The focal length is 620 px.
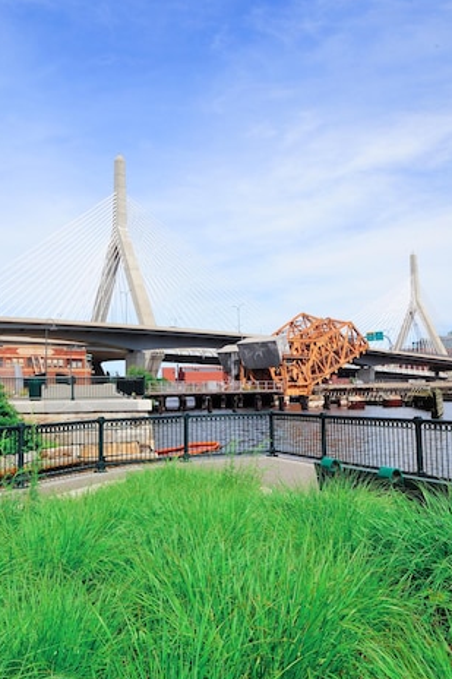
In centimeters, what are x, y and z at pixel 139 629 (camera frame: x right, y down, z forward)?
(-47, 158, 334)

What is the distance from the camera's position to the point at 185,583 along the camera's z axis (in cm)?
361

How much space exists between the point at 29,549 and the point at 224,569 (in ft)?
5.87

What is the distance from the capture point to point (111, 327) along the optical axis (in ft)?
259

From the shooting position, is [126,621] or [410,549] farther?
[410,549]

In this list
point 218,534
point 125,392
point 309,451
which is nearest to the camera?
point 218,534

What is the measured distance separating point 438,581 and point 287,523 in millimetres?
1455

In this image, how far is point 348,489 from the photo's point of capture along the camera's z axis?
265 inches

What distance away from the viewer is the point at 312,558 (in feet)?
13.2

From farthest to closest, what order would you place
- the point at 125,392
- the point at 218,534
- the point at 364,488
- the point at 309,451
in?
the point at 125,392, the point at 309,451, the point at 364,488, the point at 218,534

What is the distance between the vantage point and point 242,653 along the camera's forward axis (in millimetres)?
3013

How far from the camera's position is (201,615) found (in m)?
3.24

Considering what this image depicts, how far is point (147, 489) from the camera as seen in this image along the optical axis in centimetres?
733

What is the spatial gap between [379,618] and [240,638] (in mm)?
1184

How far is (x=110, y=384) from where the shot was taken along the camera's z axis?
3422cm

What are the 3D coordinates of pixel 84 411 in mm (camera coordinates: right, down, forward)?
(-6582, 3382, 28431)

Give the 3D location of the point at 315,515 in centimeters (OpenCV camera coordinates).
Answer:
(82, 162, 571)

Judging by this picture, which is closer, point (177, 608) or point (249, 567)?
point (177, 608)

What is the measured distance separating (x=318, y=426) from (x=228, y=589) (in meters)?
11.3

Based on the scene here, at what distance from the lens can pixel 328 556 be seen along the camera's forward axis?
13.7ft

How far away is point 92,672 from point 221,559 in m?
1.17

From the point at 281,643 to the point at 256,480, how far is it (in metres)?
5.52

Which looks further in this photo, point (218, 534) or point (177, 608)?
point (218, 534)
